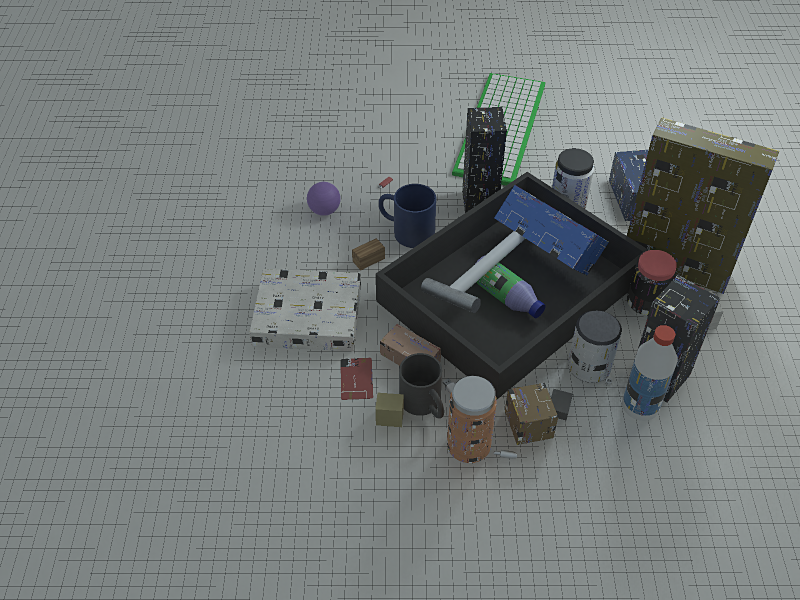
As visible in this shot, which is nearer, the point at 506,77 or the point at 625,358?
the point at 625,358

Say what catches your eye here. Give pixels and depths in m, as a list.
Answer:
- mug (412, 222): 1.729 m

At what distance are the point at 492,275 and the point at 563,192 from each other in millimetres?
257

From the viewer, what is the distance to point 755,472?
145.4cm

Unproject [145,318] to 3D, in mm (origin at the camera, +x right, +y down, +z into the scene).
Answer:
(-459, 33, 1666)

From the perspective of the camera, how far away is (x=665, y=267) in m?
1.597

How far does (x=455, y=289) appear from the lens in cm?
159.1

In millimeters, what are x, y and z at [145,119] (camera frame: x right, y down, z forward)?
(-563, -399, 2044)

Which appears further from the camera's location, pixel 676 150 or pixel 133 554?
pixel 676 150

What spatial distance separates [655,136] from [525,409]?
503 mm

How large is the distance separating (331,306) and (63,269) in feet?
1.746

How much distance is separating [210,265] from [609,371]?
29.96 inches

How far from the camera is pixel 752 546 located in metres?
1.372

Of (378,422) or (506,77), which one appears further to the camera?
(506,77)

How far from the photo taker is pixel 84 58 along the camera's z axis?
7.211 ft

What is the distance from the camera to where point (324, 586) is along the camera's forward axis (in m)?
1.333

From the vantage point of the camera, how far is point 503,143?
1.705m

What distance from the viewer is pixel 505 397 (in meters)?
1.550
